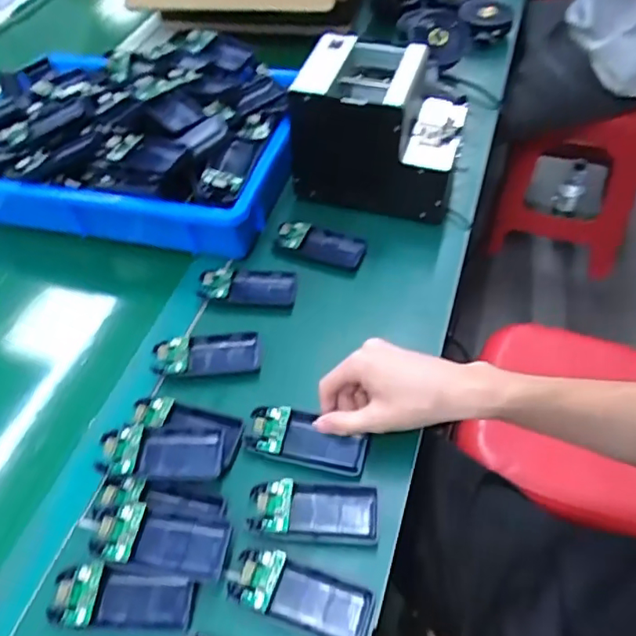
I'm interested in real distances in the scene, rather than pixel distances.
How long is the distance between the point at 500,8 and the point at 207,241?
68.6cm

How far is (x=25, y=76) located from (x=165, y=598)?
661 millimetres

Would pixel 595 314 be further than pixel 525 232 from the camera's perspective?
Yes

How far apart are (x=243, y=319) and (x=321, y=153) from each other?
20.3cm

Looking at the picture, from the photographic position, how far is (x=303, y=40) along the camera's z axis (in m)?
0.97

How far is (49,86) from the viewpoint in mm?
692

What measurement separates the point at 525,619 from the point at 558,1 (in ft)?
4.36

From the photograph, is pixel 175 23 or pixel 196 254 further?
pixel 175 23

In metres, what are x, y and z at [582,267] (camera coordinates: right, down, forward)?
(0.785, -0.150, 1.637)

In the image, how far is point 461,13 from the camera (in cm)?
93.3

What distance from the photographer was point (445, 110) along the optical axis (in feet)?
2.06

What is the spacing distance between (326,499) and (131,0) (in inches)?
39.71

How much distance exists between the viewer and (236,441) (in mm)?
478

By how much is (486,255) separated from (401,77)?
872 millimetres

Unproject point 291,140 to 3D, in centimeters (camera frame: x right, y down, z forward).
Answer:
(-3.0, -20.2, 62.6)

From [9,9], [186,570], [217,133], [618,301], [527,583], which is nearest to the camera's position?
[186,570]

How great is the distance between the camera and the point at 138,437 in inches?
18.18

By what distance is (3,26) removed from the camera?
1.19 metres

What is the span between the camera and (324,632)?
0.38 meters

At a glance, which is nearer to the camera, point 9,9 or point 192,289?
point 192,289

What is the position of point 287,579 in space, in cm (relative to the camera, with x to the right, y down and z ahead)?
(-2.3, 19.6, 41.1)

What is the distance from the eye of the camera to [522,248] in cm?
151.8

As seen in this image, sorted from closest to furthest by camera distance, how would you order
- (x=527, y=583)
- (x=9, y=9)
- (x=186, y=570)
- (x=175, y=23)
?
(x=186, y=570)
(x=527, y=583)
(x=175, y=23)
(x=9, y=9)
